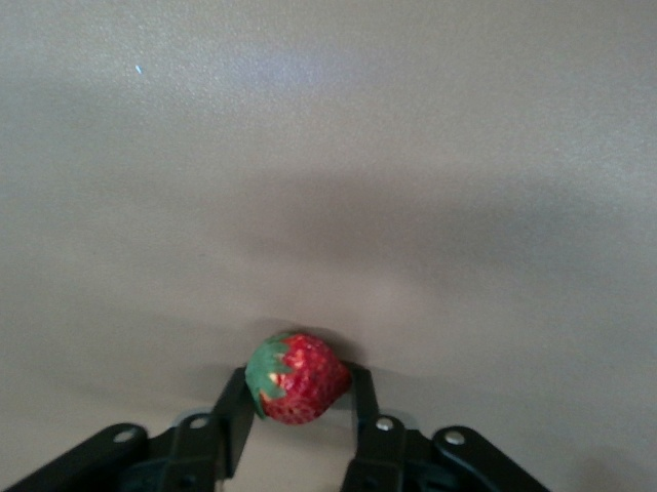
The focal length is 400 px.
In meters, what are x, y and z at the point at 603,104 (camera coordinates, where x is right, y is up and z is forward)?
(0.088, 0.046, 0.127)

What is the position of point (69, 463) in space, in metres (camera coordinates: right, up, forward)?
(-0.066, -0.054, 0.099)

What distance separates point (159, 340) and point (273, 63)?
111 millimetres

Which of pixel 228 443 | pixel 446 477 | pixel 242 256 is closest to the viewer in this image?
pixel 446 477

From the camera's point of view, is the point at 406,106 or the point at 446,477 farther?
the point at 406,106

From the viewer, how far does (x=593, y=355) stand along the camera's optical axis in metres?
0.150

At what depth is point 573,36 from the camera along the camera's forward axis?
12.2cm

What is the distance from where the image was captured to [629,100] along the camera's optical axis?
0.126 meters

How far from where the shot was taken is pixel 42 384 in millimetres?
162

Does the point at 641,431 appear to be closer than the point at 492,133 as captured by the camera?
No

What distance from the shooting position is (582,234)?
0.452 ft

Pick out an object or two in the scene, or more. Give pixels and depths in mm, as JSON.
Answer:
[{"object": "strawberry", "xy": [299, 378], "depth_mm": 134}]

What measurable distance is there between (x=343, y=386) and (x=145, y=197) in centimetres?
9.9

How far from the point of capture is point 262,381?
136 mm

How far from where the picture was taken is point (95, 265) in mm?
148

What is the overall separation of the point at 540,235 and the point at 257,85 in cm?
10.9

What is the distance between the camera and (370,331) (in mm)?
151

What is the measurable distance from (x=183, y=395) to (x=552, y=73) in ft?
0.585
